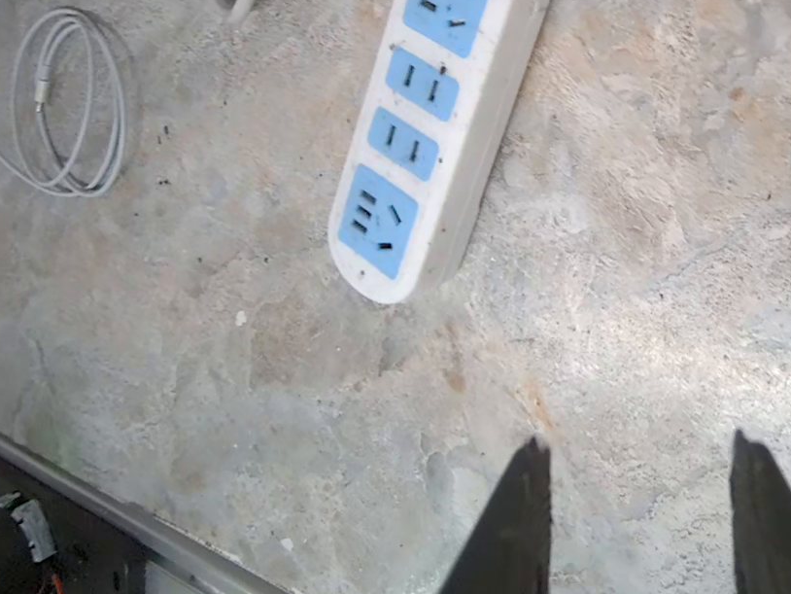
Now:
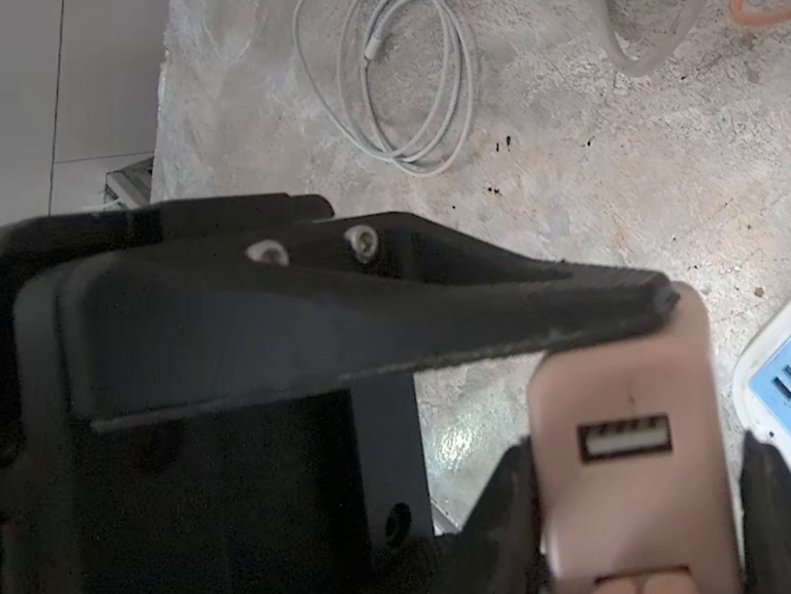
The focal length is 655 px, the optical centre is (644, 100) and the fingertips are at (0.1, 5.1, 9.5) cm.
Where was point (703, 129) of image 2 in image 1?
[300, 52]
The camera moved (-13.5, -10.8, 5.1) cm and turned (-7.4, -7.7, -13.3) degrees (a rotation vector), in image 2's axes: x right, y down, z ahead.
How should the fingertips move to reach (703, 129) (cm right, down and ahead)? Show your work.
Match in image 1: (300, 52)
Lens distortion: small
Without the rotation = (300, 52) rotated by (7.4, 7.7, 13.3) degrees = (427, -95)
Shift in x = 427 - 703 = -276 px
Pixels from centre = 427 - 644 = -217 px
Depth = (focal length × move right - pixels from centre × move ahead) / shift = (655 × (-13.5) - (-217) × 5.1) / (-276) = (-8842.5 - (-1106.7)) / (-276) = -7735.8 / (-276) = 28.0 cm
Right of the camera = (x - centre x) × depth / focal length = (703 - 644) × 28.0 / 655 = 2.5 cm
Down from the camera = (y - centre y) × depth / focal length = (129 - 100) × 28.0 / 655 = 1.2 cm
From the fingertips = (right, down, depth) - fingertips = (2.5, 1.2, 28.0) - (0.1, 5.1, 9.5) = (2.4, -3.9, 18.5) cm
Is that point where the fingertips would close? no
